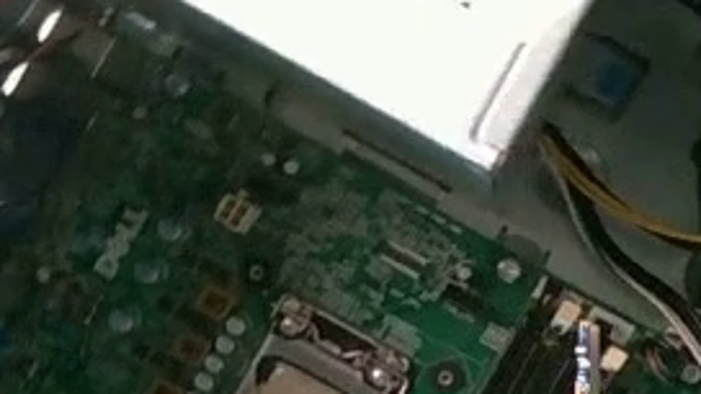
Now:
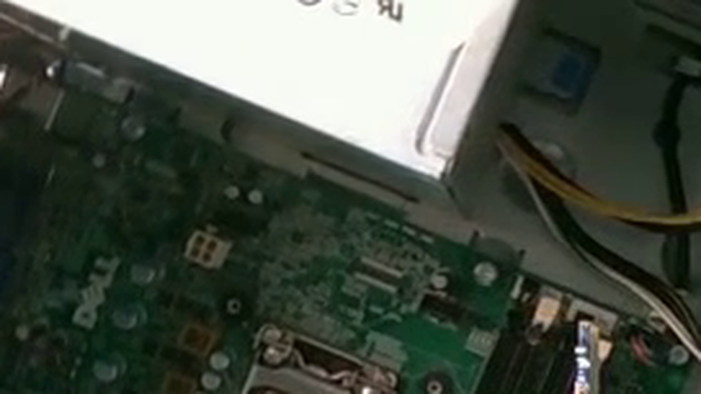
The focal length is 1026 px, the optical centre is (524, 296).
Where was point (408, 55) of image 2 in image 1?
[474, 43]
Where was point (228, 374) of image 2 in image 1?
[242, 340]
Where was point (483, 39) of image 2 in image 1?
[549, 37]
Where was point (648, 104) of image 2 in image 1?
[689, 121]
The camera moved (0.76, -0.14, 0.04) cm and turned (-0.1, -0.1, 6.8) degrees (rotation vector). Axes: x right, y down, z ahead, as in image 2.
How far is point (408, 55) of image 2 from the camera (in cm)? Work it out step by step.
In image 1: (474, 43)
Lens distortion: small
Corrected for the turn = (474, 43) rotated by (0.1, 0.1, -6.8) degrees = (446, 49)
Parallax in x = 446 - 408 = 38 px
Pixels from centre = 446 - 524 = -78 px
Depth = (focal length * move right - pixels from centre * move ahead) / parallax = (1026 * 0.76 - (-78) * 0.04) / 38 = (779.76 - (-3.12)) / 38 = 782.88 / 38 = 20.6 cm
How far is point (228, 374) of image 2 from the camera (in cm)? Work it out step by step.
In image 1: (242, 340)
Lens distortion: small
Corrected for the turn = (242, 340) rotated by (0.1, 0.1, -6.8) degrees = (251, 371)
Parallax in x = 251 - 228 = 23 px
Pixels from centre = 251 - 524 = -273 px
Depth = (focal length * move right - pixels from centre * move ahead) / parallax = (1026 * 0.76 - (-273) * 0.04) / 23 = (779.76 - (-10.92)) / 23 = 790.68 / 23 = 34.4 cm
